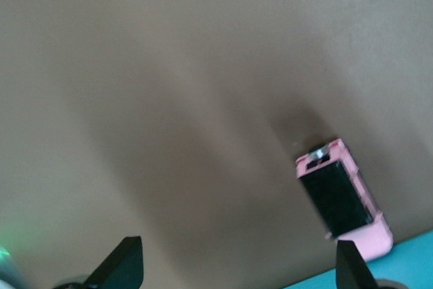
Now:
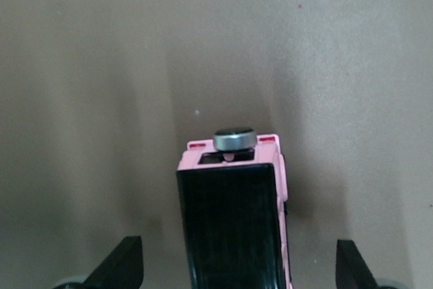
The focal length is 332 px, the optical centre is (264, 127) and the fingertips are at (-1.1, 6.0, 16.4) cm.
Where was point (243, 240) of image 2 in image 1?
[340, 199]
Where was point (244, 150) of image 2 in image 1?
[325, 156]
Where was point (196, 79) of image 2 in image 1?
[287, 127]
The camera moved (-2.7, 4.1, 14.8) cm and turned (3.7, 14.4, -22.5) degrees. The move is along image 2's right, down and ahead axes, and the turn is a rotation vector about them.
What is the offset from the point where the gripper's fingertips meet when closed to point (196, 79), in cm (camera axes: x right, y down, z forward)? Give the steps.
In image 1: (287, 127)
Lens distortion: small
With the camera's turn undone = (287, 127) rotated by (-3.7, -14.4, 22.5) degrees = (199, 141)
Parallax in y = 141 − 79 = 62 px
Pixels from centre = 141 − 127 = 14 px
Depth = (focal length × move down − pixels from centre × move ahead) ÷ parallax = (332 × 4.1 − 14 × 14.8) ÷ 62 = (1361.2 − 207.2) ÷ 62 = 1154 ÷ 62 = 18.6 cm
Right of the camera = (x − centre x) × depth ÷ focal length = (196 − 264) × 18.6 ÷ 332 = -3.8 cm
Down from the camera = (y − centre y) × depth ÷ focal length = (79 − 127) × 18.6 ÷ 332 = -2.7 cm
Offset = (right, down, depth) − fingertips = (-3.8, -2.7, 18.6) − (-1.1, 6.0, 16.4) = (-2.7, -8.7, 2.2) cm
If I closed now, would that point be between the fingertips? no
